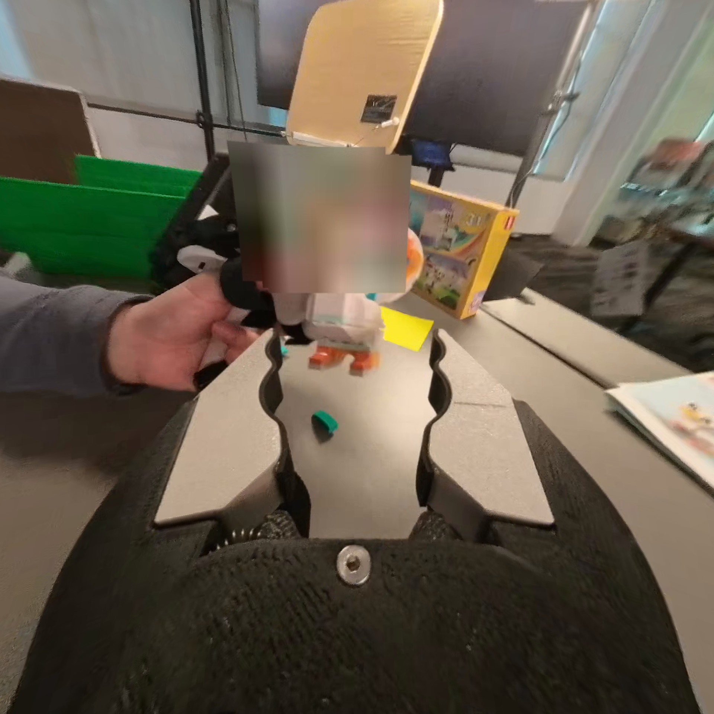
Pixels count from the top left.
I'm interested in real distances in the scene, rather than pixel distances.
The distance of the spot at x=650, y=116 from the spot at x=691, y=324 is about 2.9m.
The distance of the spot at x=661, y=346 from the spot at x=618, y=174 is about 3.3m.
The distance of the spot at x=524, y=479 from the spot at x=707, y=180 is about 7.3m.
